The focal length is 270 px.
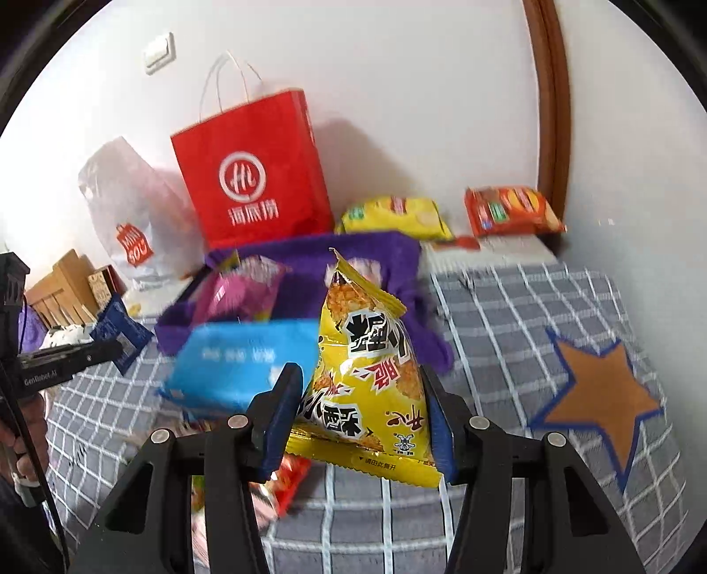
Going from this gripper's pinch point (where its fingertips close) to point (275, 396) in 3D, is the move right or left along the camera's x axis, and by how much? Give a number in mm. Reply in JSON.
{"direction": "left", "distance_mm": 32}

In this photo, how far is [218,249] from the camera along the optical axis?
442mm

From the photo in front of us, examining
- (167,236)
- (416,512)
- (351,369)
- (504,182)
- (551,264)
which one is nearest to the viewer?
(351,369)

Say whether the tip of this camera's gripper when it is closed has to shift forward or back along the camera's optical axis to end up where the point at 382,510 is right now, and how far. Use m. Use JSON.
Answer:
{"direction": "forward", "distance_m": 0.024}

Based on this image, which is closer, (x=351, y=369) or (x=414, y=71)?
(x=351, y=369)

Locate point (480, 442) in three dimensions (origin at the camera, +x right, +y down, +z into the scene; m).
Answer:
(0.036, 0.043, 0.068)

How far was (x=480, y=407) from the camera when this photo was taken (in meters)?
0.20

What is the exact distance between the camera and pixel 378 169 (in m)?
0.49

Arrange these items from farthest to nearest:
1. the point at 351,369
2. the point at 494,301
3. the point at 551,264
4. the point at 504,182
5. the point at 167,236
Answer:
the point at 504,182 > the point at 167,236 > the point at 551,264 > the point at 494,301 > the point at 351,369

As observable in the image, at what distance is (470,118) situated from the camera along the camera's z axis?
0.41 meters

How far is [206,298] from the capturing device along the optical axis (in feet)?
0.89

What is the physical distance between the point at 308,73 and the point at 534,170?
1.663ft

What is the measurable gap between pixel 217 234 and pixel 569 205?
0.71 metres

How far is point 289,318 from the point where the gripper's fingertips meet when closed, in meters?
0.21

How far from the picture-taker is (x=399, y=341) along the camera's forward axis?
104mm

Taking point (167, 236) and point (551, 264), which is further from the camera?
point (167, 236)

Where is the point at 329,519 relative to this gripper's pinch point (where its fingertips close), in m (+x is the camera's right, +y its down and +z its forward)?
(-0.023, 0.124, 0.022)

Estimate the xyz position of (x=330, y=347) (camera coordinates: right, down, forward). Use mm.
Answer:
(-11, 18, 103)

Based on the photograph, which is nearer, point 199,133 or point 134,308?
point 199,133

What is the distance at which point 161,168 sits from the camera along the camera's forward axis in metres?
0.45

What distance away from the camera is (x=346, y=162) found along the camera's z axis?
48.2 cm

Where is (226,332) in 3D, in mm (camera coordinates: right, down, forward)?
(-127, 30, 237)

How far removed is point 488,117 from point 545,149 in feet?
0.47

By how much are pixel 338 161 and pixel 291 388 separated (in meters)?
0.49

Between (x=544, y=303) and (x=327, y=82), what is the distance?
507 mm

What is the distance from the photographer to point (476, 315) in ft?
0.94

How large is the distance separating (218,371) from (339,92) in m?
0.49
